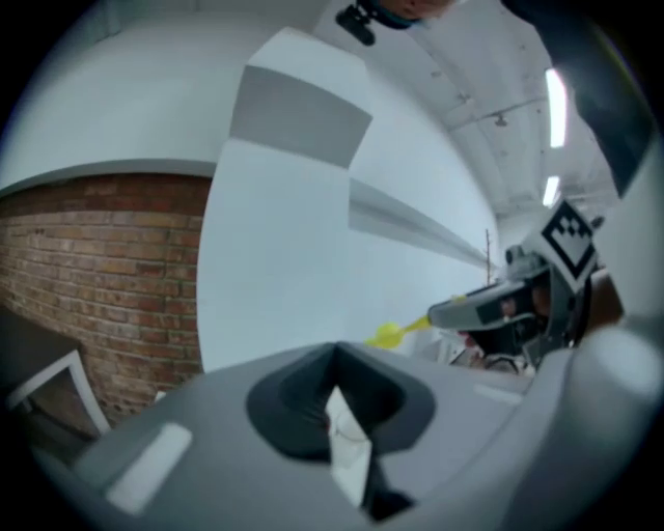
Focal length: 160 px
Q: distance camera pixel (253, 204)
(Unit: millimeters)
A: 362mm
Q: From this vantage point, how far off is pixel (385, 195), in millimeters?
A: 644mm
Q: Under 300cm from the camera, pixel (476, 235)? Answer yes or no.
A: yes
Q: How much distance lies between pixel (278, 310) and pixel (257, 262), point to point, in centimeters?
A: 13.4cm
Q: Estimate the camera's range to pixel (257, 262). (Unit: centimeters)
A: 36.7cm
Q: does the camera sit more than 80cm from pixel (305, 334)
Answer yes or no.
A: no
